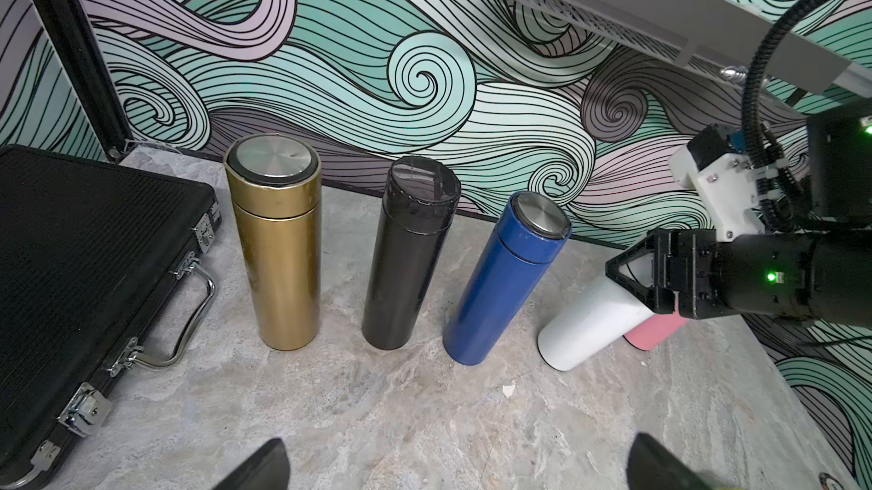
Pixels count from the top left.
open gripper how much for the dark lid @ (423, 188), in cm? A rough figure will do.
6 centimeters
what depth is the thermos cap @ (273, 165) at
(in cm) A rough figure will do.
24 centimeters
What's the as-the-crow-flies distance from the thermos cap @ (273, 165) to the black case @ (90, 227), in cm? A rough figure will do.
26 centimeters
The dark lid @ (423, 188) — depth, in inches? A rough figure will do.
11 inches
